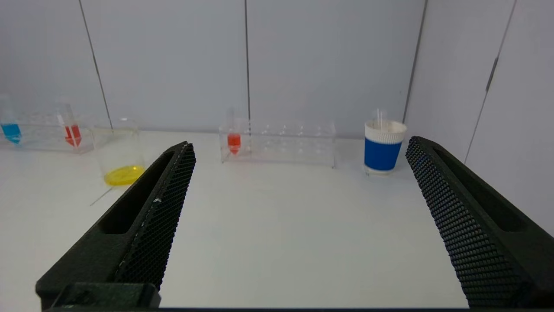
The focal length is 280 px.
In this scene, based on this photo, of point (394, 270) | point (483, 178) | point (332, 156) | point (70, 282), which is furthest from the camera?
point (332, 156)

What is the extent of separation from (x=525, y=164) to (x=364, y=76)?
41.6cm

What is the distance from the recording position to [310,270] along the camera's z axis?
33.2 cm

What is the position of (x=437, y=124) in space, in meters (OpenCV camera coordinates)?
(0.310, -0.070, 0.549)

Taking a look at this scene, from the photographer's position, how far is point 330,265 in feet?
1.112

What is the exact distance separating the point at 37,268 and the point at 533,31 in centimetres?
65.0

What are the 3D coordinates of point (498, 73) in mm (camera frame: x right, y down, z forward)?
(302, -120, 385)

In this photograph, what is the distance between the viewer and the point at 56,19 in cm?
67.7

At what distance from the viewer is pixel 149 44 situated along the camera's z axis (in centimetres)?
68.6

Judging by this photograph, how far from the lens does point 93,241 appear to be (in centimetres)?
7.4

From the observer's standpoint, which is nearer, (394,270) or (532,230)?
(532,230)

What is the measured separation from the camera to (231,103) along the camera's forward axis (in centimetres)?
73.7

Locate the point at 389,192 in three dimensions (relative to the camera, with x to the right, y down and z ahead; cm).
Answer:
(19.3, 5.7, 49.2)

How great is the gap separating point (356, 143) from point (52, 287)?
684 mm

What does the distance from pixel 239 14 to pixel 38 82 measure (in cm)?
57.8

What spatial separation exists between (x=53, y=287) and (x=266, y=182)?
45.7 centimetres

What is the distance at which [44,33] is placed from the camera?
27.30 inches

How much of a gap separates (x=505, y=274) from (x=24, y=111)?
107.4 centimetres

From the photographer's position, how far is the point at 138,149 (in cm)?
50.9

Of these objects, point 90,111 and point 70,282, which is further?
point 90,111

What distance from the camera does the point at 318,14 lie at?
631 millimetres

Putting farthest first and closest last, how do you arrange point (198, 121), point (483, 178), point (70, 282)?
1. point (198, 121)
2. point (483, 178)
3. point (70, 282)

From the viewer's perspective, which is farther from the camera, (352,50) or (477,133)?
(352,50)
